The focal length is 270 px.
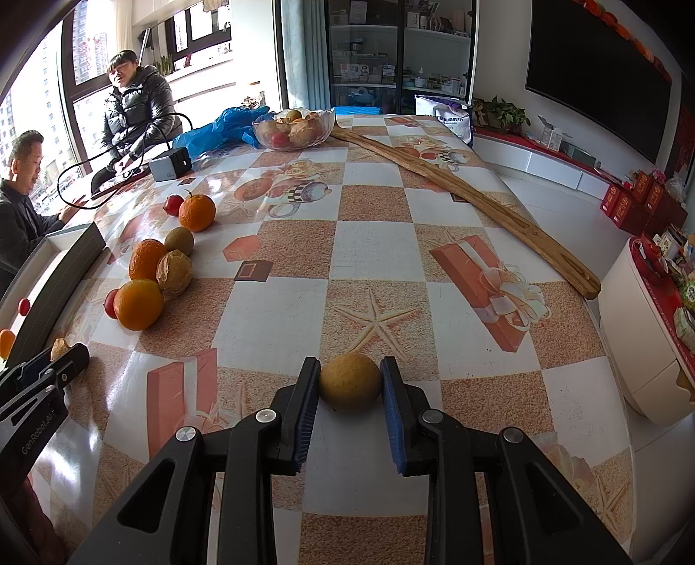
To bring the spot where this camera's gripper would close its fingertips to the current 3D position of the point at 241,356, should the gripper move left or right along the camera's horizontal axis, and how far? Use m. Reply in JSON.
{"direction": "left", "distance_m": 0.060}

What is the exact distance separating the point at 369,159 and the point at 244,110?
0.280m

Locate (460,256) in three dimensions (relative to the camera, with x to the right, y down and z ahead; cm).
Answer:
(8.0, -3.0, 18.2)

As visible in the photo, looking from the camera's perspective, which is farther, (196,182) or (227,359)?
(196,182)

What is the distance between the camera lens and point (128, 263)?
0.188m

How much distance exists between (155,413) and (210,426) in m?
0.037

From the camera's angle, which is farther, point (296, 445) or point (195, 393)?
point (195, 393)

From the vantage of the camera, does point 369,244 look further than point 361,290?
Yes

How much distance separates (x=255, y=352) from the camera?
0.442 feet

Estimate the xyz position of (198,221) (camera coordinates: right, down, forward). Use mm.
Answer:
(-131, -65, 198)

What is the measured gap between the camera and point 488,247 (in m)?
0.188

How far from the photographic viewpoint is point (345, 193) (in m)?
0.241

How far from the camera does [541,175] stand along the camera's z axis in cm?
148.4

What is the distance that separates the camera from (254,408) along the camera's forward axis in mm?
115

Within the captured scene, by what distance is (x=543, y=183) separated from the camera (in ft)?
5.012

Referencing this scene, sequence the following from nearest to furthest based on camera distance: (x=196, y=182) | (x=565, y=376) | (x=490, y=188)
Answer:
1. (x=565, y=376)
2. (x=490, y=188)
3. (x=196, y=182)

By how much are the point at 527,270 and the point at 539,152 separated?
77.52 inches

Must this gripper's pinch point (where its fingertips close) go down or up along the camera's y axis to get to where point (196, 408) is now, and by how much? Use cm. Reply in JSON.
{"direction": "down", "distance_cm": 2.0}

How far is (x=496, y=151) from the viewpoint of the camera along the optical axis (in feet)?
4.732

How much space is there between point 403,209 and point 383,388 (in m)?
0.165

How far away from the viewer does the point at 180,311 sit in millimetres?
153

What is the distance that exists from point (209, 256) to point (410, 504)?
0.207 meters

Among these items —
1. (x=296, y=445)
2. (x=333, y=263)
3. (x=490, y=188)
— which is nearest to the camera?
(x=296, y=445)

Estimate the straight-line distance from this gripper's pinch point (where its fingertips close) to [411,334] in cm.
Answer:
3.8

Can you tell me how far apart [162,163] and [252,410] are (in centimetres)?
38.9

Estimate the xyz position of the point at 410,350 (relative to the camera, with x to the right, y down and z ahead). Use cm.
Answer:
(3.1, 2.8, 13.5)

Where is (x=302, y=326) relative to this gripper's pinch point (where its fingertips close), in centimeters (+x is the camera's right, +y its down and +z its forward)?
(-2.7, -2.0, 1.7)
